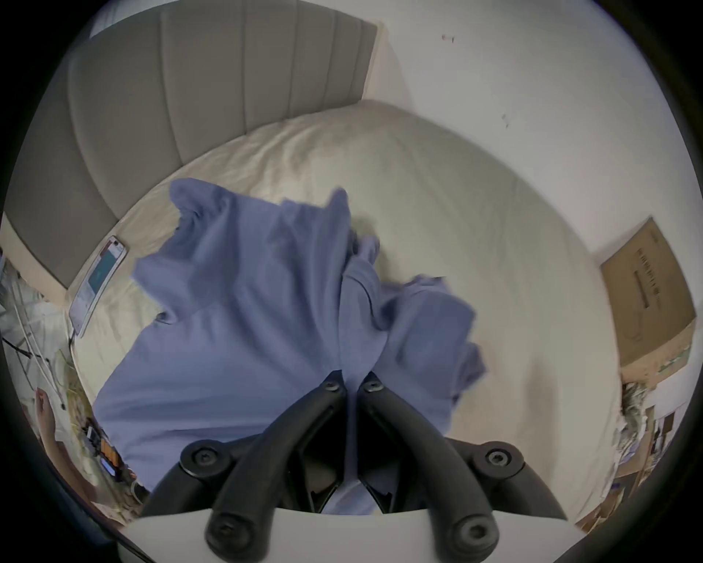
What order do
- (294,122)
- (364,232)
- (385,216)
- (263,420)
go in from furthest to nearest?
(294,122), (385,216), (364,232), (263,420)

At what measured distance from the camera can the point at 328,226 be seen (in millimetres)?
191

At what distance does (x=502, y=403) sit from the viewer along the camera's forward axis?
0.589 ft

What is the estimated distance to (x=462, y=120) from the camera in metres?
0.595

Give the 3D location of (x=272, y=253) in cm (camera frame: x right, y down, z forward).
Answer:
(-7.6, -2.7, 18.7)

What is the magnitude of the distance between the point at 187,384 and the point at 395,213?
0.318 m

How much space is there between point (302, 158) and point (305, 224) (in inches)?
7.64

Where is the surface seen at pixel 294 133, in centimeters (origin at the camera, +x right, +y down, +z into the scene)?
(-12.4, -32.5, 36.7)

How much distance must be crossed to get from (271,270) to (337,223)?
7.7 cm

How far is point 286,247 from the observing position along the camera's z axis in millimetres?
192

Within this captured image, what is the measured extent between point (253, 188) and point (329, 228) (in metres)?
0.162

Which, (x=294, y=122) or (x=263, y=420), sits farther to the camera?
(x=294, y=122)

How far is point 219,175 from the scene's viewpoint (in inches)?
10.35

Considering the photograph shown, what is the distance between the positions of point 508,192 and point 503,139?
37.5 cm

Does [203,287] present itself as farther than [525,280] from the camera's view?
No

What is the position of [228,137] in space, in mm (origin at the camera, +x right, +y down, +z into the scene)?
(-263, -308, 320)

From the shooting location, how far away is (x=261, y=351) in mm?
153

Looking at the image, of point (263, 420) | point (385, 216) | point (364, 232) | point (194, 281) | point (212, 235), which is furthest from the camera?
point (385, 216)

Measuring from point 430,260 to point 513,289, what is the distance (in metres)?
0.163

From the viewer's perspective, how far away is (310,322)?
164 mm

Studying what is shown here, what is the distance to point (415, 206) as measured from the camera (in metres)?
0.302

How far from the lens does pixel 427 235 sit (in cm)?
27.5

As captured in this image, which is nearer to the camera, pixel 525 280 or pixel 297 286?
pixel 297 286
